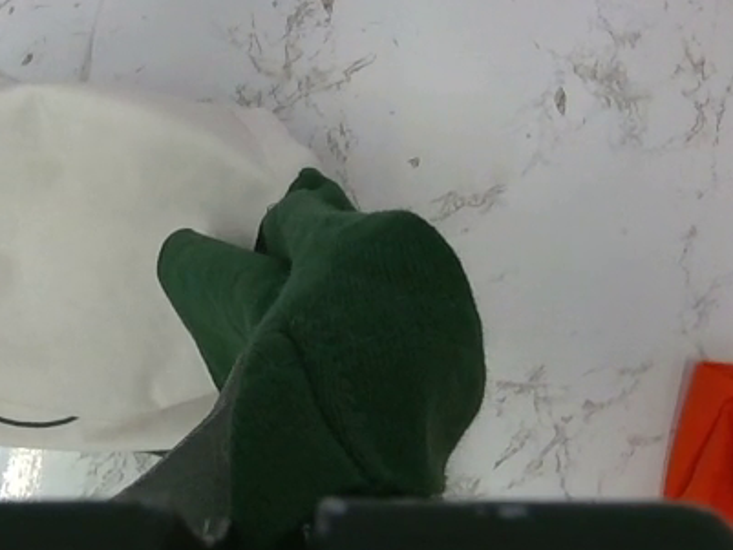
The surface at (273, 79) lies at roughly 355 mm from the camera.
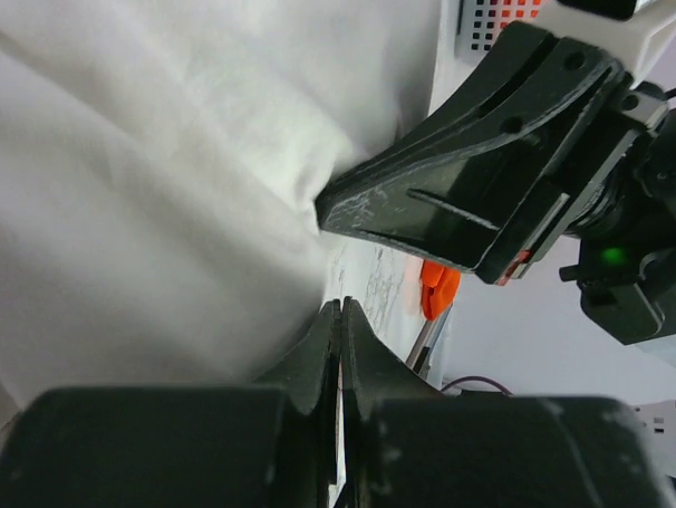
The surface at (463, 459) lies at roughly 30 mm from the camera.
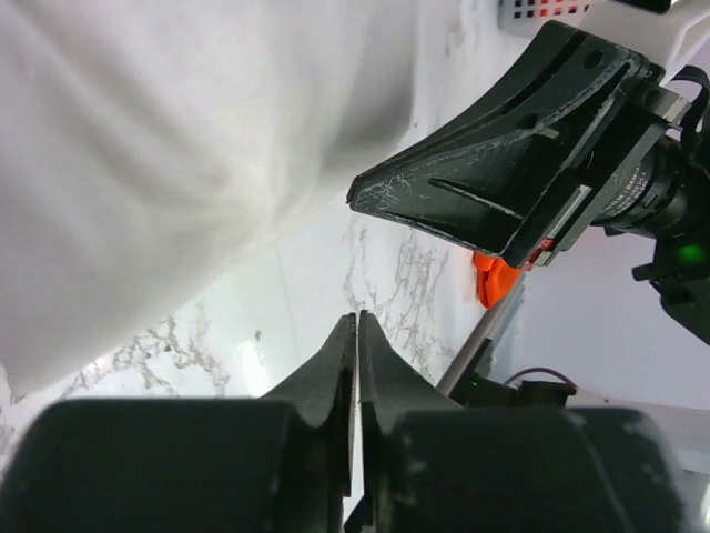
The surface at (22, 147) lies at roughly 137 mm from the camera.
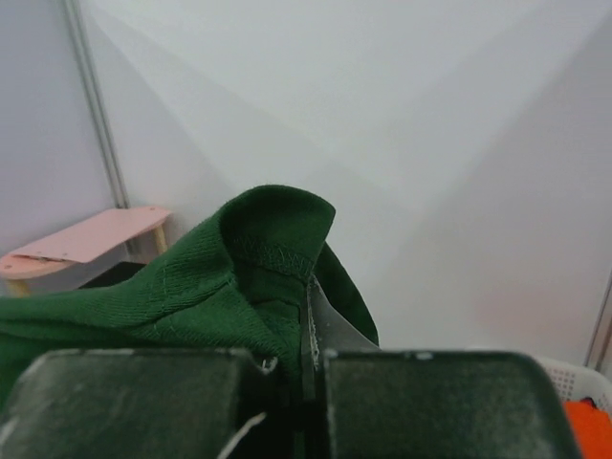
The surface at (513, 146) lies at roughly 673 mm from the camera.
